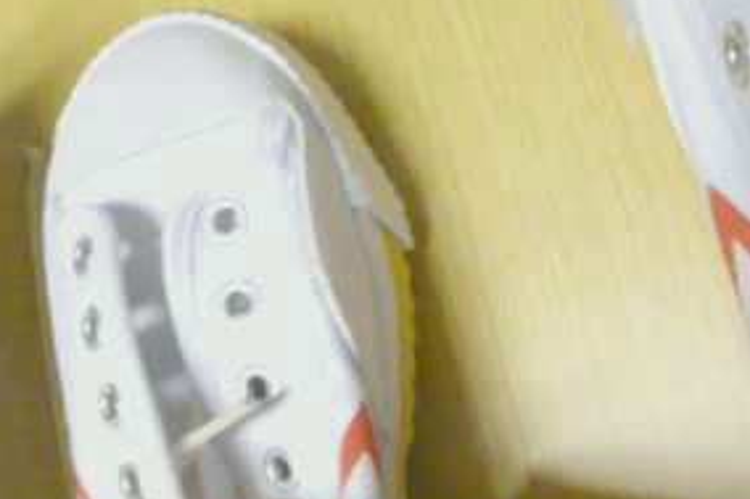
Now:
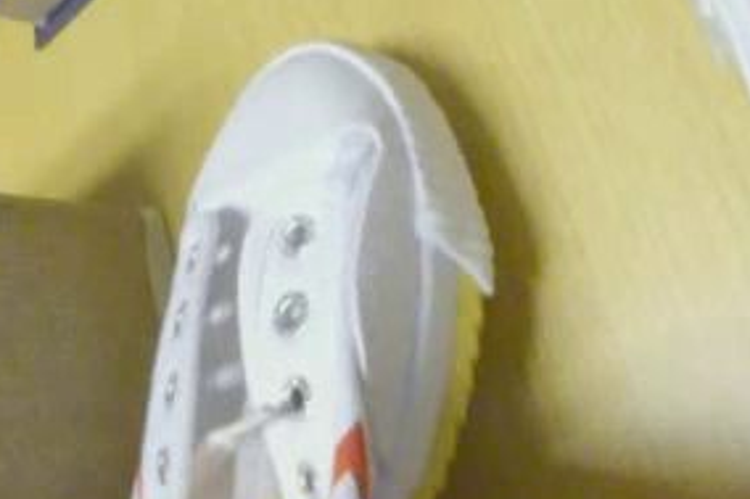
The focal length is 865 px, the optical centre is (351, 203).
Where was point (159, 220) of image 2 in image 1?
[41, 158]
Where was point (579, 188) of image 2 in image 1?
[467, 160]
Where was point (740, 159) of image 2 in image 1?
[636, 144]
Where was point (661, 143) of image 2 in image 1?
[556, 121]
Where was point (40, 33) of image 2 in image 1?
out of view
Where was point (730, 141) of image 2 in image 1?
[627, 124]
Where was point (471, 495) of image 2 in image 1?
hidden
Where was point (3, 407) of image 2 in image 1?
out of view
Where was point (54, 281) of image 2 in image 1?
out of view
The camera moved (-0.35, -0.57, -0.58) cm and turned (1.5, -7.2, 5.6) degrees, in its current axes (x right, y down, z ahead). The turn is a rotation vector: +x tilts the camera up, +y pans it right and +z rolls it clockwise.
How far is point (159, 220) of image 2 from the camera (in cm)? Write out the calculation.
Match in image 1: (41, 158)
Lens distortion: too large to triangulate
Estimated depth ≈ 27.8 cm
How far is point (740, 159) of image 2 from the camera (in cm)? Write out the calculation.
Match in image 1: (636, 144)
Lens distortion: too large to triangulate
Estimated depth ≈ 16.6 cm
